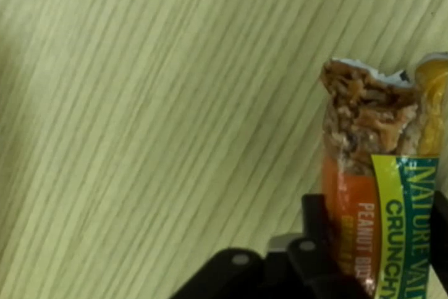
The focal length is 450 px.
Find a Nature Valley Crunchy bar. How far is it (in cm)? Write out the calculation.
Pixel: (382, 120)
Edges: (322, 176), (434, 188)
Apparent size = sqrt((434 - 322)**2 + (188 - 176)**2) = 113 px
Actual size ~ 3.7 cm
Distance = focal length * actual size / apparent size = 450 * 3.7 / 113 = 14.7 cm
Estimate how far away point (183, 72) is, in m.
0.168
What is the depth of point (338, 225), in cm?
15.0
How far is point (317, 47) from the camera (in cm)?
16.7
